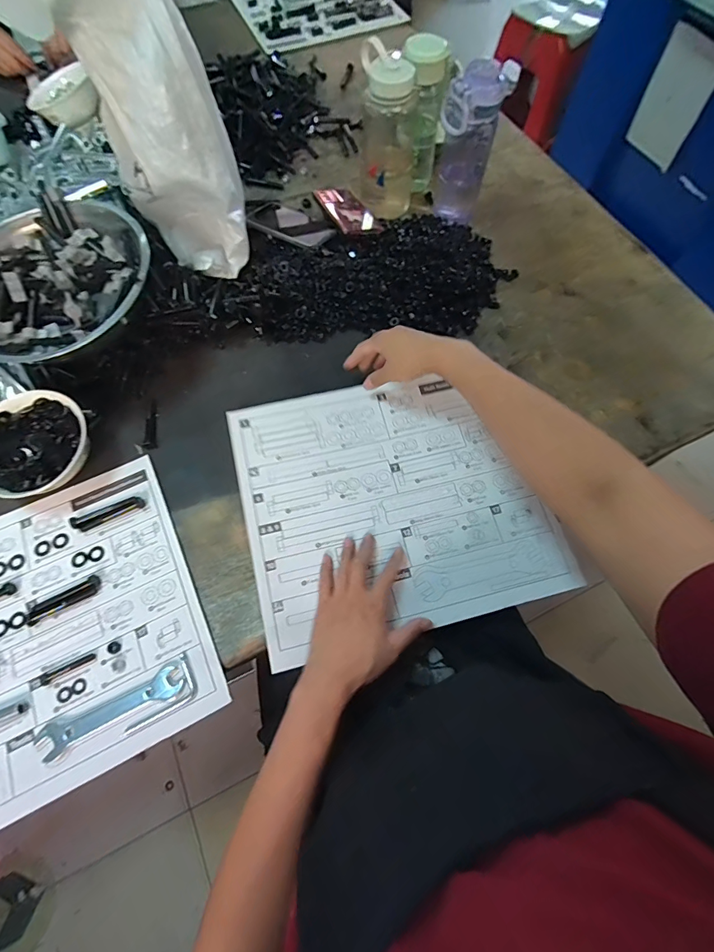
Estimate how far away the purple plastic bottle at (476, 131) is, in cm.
65.2
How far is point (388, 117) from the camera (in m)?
0.623
